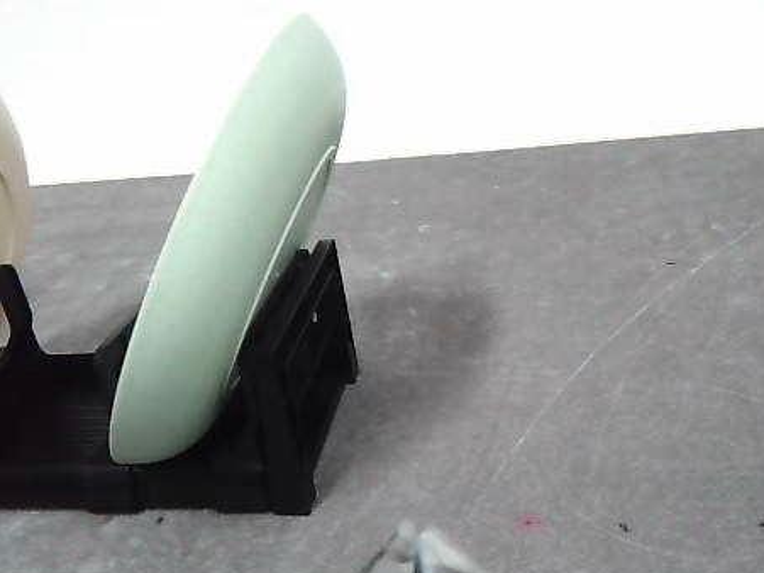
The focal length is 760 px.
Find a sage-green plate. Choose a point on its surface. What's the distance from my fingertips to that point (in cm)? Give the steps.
Where the fingertips would meet: at (417, 550), depth ≈ 13.4 cm
Sage-green plate: at (248, 209), depth ≈ 24.1 cm
Ahead = object depth - fingertip depth = 24.1 - 13.4 = 10.7 cm
Right of the fingertips ≈ -5.4 cm
Down from the fingertips ≈ -8.7 cm
Distance = sqrt(ahead^2 + right^2 + down^2) = sqrt(10.7^2 + (-5.4)^2 + (-8.7)^2) = 14.8 cm
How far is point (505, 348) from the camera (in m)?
0.42
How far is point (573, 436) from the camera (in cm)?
35.0
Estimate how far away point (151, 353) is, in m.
0.24
